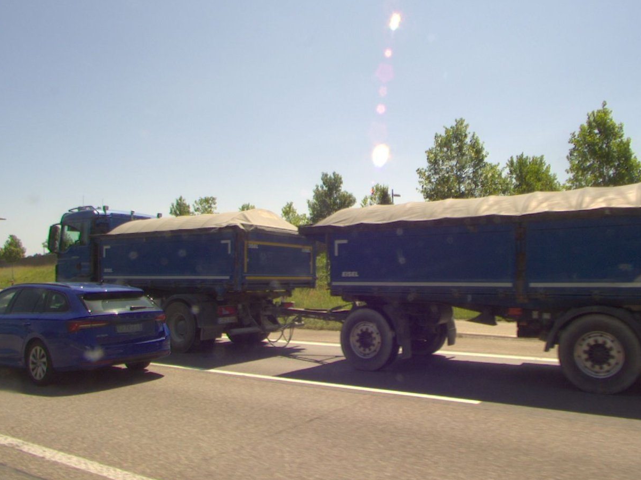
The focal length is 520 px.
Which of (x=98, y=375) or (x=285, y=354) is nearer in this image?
(x=98, y=375)

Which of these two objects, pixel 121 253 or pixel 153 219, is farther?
pixel 153 219

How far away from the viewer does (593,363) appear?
6.56 meters

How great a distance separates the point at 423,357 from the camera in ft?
32.8

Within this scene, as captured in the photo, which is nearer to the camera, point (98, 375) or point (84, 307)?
point (84, 307)

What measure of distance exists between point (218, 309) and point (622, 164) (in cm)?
3026

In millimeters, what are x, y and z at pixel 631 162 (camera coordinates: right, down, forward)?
(20032, -4823, 32780)

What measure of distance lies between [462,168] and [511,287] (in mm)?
31244

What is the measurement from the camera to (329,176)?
41188 mm

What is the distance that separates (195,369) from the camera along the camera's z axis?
880 cm

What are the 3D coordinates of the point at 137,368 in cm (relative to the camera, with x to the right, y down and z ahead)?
(-309, 211, 900)

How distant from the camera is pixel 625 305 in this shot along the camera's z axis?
21.7ft

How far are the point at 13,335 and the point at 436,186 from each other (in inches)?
1340

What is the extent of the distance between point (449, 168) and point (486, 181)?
2699 mm

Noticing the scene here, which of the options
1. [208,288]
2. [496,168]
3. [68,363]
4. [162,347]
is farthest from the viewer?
[496,168]

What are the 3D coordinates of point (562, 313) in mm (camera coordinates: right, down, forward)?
(3472, 1013, 7219)

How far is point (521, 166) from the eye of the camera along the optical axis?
46884 millimetres

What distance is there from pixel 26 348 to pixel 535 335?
808 cm

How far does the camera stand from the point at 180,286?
11.4 m

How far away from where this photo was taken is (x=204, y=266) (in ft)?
35.3

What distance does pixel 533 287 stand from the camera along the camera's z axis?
6.92 meters

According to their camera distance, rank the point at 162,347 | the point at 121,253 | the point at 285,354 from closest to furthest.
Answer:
the point at 162,347, the point at 285,354, the point at 121,253

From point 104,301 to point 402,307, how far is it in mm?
4601
